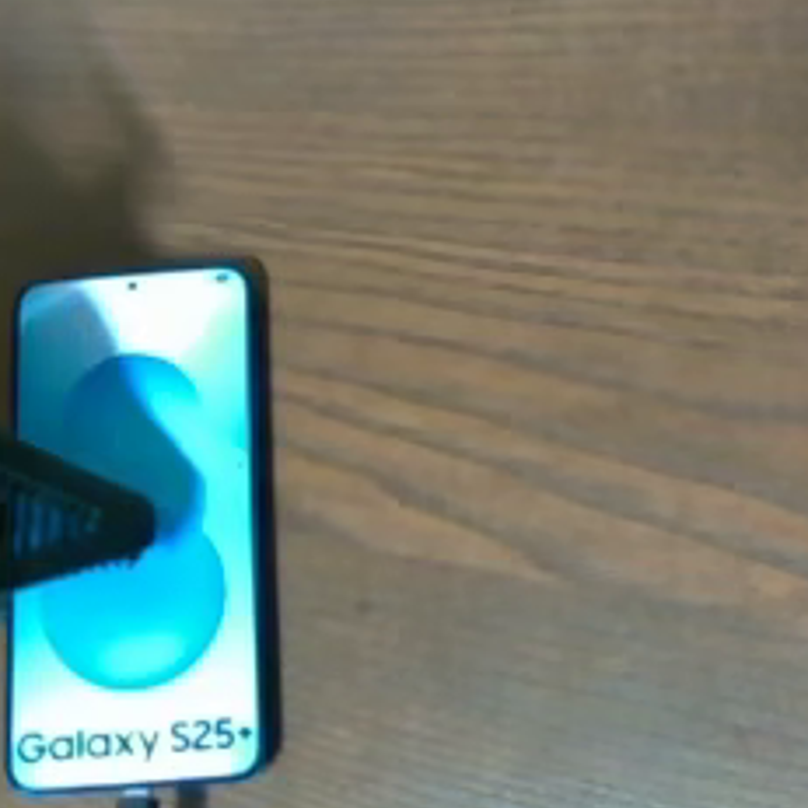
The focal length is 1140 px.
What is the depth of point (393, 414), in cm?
32.7
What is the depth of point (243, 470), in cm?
33.5
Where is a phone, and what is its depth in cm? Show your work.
Location: (141, 638)
Edges: (143, 271), (143, 785)
Apparent size = 785 - 271 = 514 px
Actual size: about 15.9 cm
Depth = focal length * actual size / apparent size = 1140 * 15.9 / 514 = 35.3 cm
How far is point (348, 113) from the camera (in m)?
0.35
